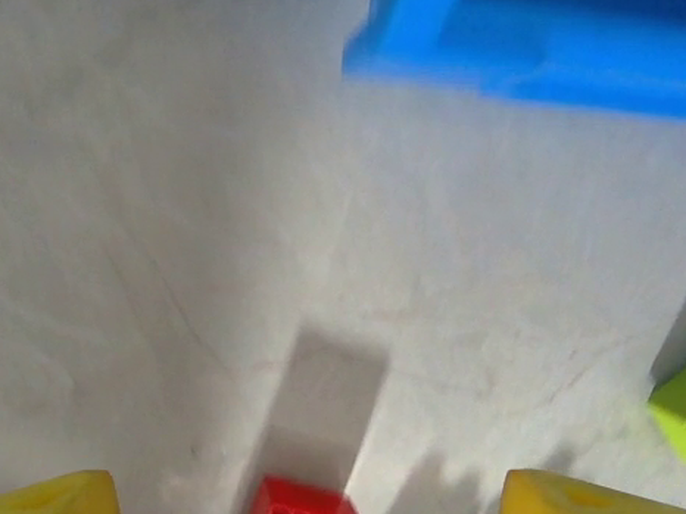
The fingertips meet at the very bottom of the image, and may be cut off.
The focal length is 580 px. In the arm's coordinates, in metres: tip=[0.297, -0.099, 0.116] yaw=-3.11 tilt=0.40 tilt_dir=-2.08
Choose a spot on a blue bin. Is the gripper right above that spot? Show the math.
Blue bin: pixel (633, 19)
Where the gripper would land: (242, 357)
Error right in the image ≈ 0.090 m
Error up in the image ≈ 0.092 m
Image right, in the arm's axes = (cos(yaw), sin(yaw)) = (cos(-3.11), sin(-3.11)) = (-1.000, -0.032)
Image up, in the arm's axes = (-sin(yaw), cos(yaw)) = (0.032, -1.000)
Move = error right × image right + error up × image up = 0.090 × (-1.000, -0.032) + 0.092 × (0.032, -1.000) = (-0.087, -0.095) m
New position = tip + move = (0.297, -0.099) + (-0.087, -0.095) = (0.210, -0.194) m
Length of the move = √((-0.087)² + (-0.095)²) = 0.129 m
Lined up (within 0.02 m)? 0.129 ≥ 0.02, so no
